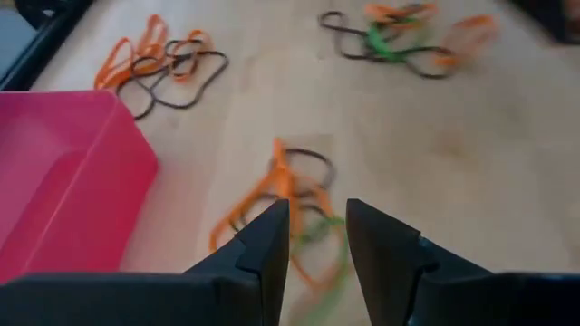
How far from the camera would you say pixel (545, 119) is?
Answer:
~21 cm
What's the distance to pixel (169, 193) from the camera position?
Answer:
~23 cm
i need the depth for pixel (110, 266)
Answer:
~20 cm
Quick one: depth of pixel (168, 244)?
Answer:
~21 cm
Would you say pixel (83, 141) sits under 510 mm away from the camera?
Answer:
Yes
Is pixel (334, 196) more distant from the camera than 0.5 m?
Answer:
No
